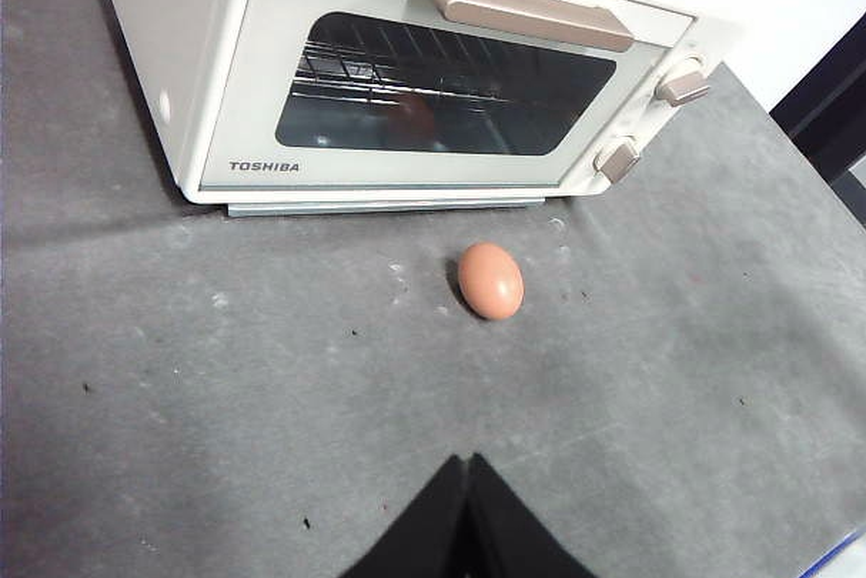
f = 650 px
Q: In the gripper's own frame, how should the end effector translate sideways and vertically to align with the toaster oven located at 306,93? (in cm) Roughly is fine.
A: Left by 9 cm; up by 6 cm.
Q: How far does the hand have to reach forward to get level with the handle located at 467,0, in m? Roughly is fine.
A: 0.23 m.
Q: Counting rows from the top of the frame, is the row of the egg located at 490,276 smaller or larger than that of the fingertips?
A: Smaller.
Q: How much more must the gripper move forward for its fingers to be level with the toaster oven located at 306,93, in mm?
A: 258 mm.
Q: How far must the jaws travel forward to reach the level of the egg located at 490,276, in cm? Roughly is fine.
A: 33 cm.
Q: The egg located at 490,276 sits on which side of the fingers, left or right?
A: Right.
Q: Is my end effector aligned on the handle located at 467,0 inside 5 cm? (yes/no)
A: No.
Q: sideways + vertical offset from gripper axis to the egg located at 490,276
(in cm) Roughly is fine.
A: Right by 1 cm; down by 6 cm.
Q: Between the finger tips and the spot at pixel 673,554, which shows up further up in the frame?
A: The finger tips.
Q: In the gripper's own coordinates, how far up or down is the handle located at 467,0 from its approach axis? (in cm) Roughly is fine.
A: Up by 10 cm.
